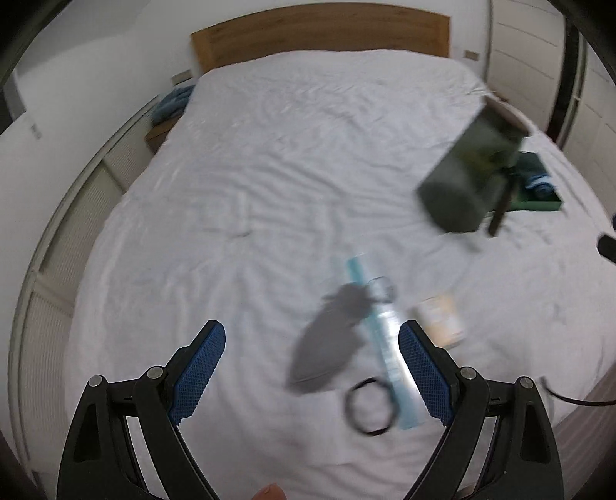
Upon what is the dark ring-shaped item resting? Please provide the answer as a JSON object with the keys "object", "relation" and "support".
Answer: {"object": "dark ring-shaped item", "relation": "on", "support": "white sheet"}
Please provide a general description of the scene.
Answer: The view shows a bed covered with a wrinkled white sheet, with a wooden headboard at the far end. Several items lie on the sheet, including a grey item, a long pale-blue item, a dark ring-shaped item and a large dark grey-green container. Two black gripper fingers with blue textured pads are visible in the foreground.
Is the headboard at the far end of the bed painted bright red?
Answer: No, it is wood-brown.
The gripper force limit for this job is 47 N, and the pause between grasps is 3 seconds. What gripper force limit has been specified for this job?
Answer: The specified gripper force limit is 47 N.
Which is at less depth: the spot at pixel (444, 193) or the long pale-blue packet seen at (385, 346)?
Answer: The nearer one is the long pale-blue packet seen at (385, 346).
